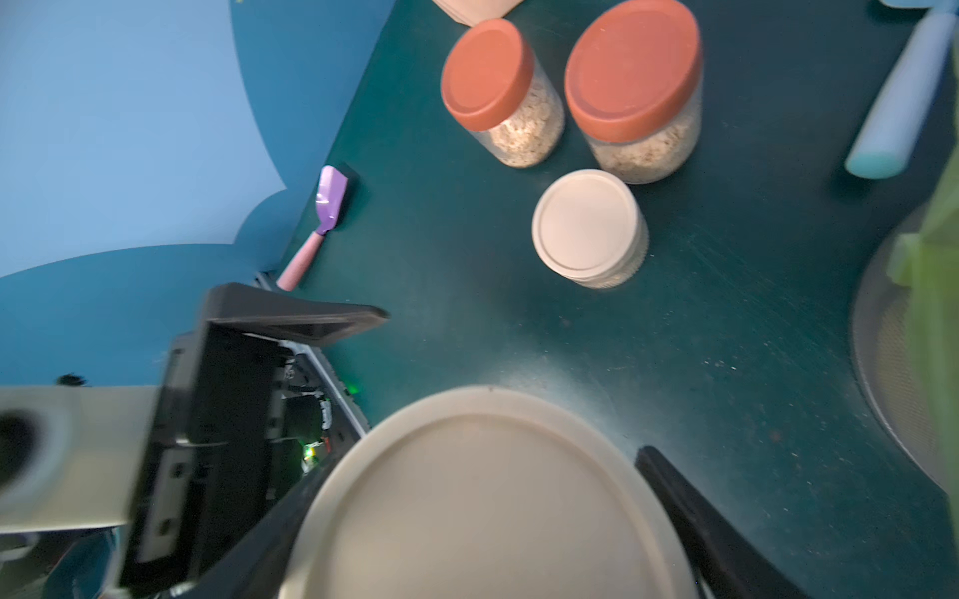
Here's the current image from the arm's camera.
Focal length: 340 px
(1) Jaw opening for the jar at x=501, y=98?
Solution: 80mm
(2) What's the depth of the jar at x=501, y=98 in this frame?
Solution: 268mm
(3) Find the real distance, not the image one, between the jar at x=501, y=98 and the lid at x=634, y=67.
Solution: 98mm
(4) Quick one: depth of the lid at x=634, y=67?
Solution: 213mm
